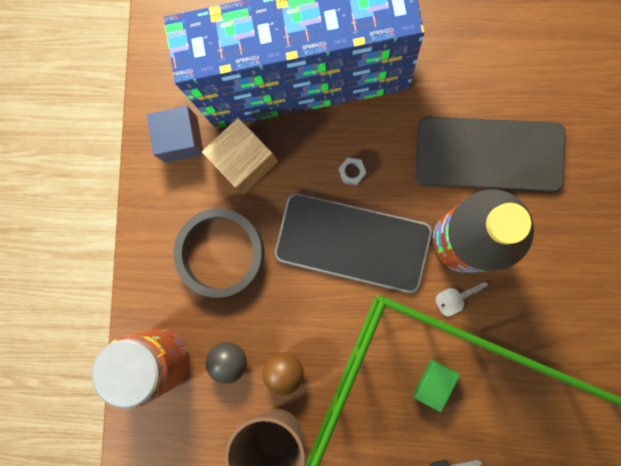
How far does the camera sit from the bottle seen at column 483, row 233?
(A) 27.4 centimeters
(B) 50.7 centimeters
B

How far does the camera sit from the spot at pixel column 411, row 225?
(A) 68.0 centimeters
(B) 326.0 centimeters
(C) 713.9 centimeters
(D) 148.9 centimeters
A

How far does the camera sit from the ball seen at column 282, row 373?
(A) 64.3 centimeters
(B) 39.7 centimeters
A

How far does the camera sit from the phone seen at column 353, row 242?
(A) 102.1 centimeters
(B) 68.3 centimeters
B

How far does the camera sit from the spot at pixel column 442, row 465?
(A) 15.9 centimeters
(B) 32.5 centimeters
(C) 66.4 centimeters
C

How far does the camera sit from the jar seen at column 140, row 368?
(A) 103.7 centimeters
(B) 183.9 centimeters
(C) 58.5 centimeters
C

